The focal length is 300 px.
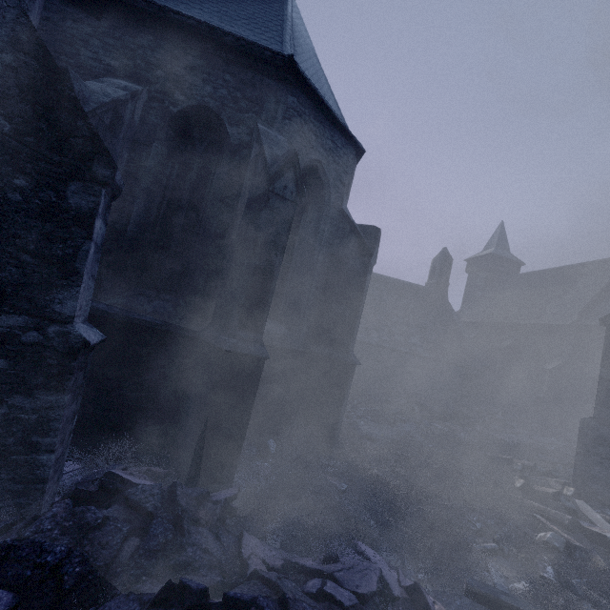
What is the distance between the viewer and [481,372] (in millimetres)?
21359

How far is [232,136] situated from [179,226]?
1.94 metres

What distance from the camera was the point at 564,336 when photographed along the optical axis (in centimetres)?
2073

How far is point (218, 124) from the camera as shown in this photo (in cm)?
576

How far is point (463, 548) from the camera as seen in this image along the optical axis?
4258mm

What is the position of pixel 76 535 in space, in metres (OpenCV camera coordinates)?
(-1.93, 1.94, 2.58)

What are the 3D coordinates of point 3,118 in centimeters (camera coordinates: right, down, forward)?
(-278, -171, 281)

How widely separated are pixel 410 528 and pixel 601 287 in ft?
84.2

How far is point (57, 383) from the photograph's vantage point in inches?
123

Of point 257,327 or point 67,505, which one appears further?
point 257,327

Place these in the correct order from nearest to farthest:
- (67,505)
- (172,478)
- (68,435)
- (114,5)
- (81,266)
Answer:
(67,505), (81,266), (68,435), (172,478), (114,5)

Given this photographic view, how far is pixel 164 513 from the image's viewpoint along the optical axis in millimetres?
3123

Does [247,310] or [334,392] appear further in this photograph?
[334,392]

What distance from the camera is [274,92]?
19.3ft

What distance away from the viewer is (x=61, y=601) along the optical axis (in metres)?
2.20

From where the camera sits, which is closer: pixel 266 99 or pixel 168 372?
pixel 168 372

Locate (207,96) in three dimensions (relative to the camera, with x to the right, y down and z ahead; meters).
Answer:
(-1.81, -3.86, 5.66)

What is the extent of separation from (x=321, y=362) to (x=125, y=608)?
5045mm

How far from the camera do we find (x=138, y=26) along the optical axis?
5430 millimetres

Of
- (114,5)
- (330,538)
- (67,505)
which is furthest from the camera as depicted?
(114,5)

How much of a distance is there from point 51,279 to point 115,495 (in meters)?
2.37

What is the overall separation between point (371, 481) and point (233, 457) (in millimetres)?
2986

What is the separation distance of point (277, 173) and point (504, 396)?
27.0 metres
